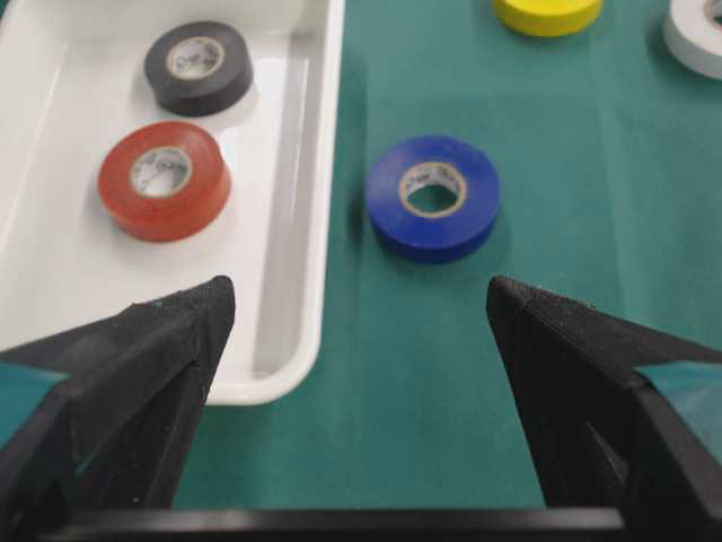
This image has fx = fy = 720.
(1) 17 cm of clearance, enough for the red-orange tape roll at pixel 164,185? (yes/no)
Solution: yes
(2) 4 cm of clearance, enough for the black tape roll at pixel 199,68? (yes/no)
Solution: no
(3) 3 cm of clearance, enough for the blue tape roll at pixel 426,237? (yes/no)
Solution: no
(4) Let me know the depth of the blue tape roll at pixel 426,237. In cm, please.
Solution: 39 cm
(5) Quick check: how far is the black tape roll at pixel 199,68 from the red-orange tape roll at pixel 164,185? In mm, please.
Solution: 96 mm
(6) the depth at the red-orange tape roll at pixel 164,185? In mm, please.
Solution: 434 mm
